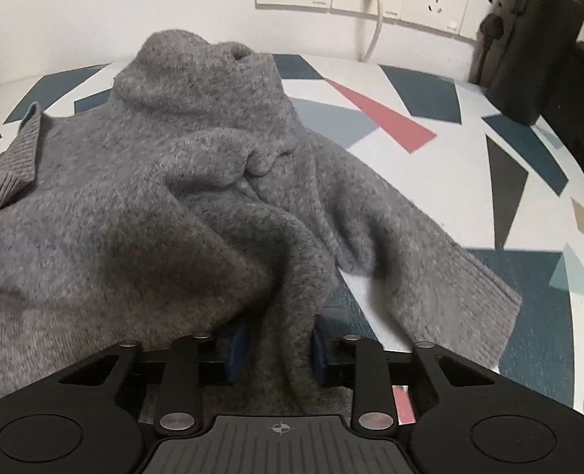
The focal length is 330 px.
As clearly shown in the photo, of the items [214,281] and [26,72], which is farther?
[26,72]

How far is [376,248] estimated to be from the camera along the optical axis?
0.19m

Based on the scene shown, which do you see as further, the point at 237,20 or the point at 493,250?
the point at 237,20

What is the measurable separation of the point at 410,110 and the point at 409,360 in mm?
310

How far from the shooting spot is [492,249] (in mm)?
228

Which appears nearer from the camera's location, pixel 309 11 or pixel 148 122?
pixel 148 122

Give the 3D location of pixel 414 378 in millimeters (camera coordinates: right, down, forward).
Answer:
(33, 38, 81)

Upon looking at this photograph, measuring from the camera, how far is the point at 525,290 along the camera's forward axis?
0.21 metres

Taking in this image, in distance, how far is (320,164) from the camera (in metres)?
0.19

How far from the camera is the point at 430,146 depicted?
295 mm

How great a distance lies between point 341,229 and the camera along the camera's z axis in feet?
0.65

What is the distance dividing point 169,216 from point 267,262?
0.160 feet

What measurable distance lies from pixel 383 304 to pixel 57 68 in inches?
19.96

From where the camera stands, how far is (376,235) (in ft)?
0.62

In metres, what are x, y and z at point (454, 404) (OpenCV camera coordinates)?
(0.035, 0.035, 0.059)

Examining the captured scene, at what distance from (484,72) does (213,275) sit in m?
0.47

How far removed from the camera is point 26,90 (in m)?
0.32
